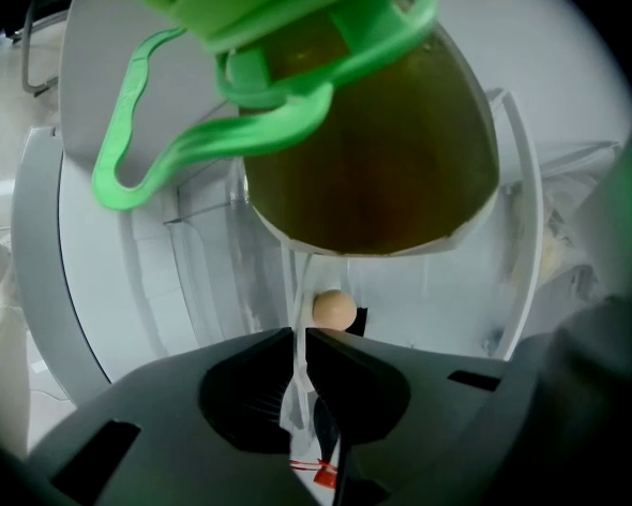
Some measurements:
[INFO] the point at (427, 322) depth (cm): 34.2
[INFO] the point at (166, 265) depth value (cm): 14.4
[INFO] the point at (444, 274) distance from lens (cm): 31.6
